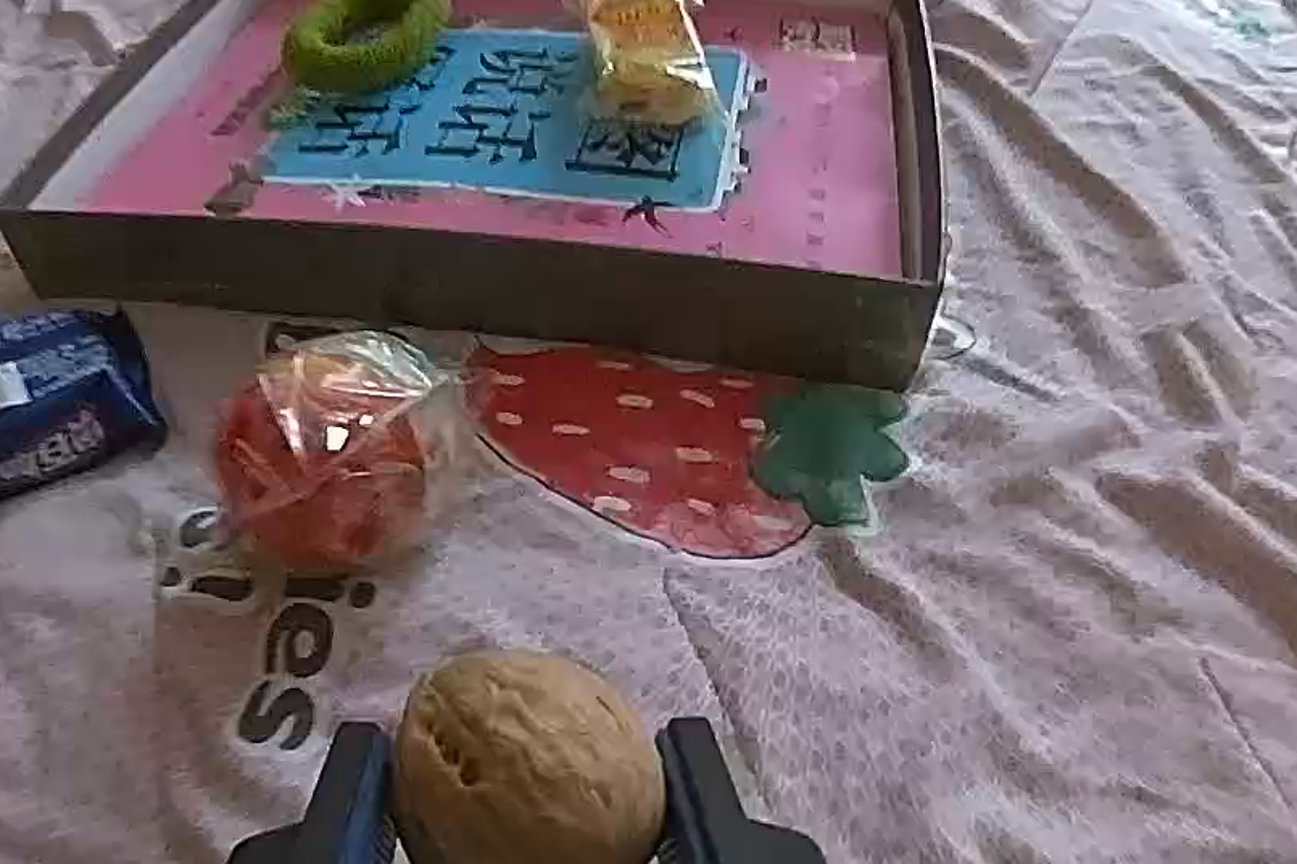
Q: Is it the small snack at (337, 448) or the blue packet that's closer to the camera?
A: The small snack.
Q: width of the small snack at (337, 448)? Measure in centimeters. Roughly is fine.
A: About 6 cm.
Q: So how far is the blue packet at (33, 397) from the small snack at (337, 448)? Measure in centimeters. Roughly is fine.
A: About 12 cm.
